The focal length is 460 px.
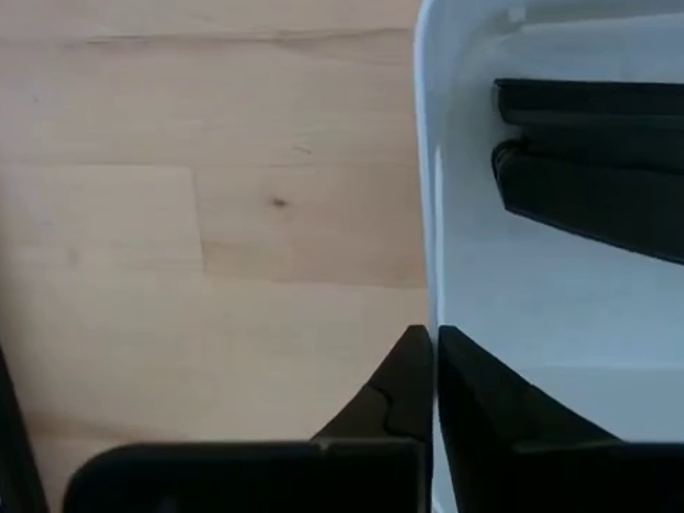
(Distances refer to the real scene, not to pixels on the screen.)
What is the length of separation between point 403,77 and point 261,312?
0.111 meters

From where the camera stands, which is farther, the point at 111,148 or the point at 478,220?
the point at 111,148

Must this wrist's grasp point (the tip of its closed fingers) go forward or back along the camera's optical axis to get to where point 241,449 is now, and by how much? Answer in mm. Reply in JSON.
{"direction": "back", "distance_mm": 71}

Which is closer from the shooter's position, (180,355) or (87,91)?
(87,91)

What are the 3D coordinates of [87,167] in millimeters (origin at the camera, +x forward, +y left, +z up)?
(196, 102, 36)

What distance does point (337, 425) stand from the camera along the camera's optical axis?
63 mm

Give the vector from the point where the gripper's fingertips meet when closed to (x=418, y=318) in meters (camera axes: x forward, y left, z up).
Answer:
(0.076, -0.010, -0.005)

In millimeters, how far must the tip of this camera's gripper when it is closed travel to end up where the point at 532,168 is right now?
55

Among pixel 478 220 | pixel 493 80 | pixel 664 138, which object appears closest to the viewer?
pixel 664 138

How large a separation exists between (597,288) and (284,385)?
0.450 feet

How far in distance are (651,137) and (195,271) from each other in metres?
0.171

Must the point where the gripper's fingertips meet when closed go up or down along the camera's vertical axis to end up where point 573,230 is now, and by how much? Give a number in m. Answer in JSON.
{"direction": "up", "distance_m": 0.027}

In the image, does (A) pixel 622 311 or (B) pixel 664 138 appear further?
(A) pixel 622 311

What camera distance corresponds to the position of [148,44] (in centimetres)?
17.1

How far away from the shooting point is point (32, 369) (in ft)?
0.798

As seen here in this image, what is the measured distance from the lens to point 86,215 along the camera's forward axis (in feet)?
0.672

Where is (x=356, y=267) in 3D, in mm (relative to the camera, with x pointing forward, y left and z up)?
(182, -6, -4)

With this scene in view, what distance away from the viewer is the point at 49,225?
21.1 centimetres

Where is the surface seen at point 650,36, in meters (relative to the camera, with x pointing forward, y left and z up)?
(0.118, -0.084, 0.060)

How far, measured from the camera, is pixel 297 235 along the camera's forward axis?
183 millimetres

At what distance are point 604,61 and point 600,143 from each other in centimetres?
2.8

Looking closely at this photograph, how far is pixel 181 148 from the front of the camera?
7.18 inches

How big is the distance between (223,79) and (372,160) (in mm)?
60

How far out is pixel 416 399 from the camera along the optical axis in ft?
0.226

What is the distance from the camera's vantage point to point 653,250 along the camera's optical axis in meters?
0.115

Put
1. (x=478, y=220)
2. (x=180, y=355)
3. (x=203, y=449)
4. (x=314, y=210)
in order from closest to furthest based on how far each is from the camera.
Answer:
(x=203, y=449), (x=478, y=220), (x=314, y=210), (x=180, y=355)

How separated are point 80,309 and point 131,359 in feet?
0.106
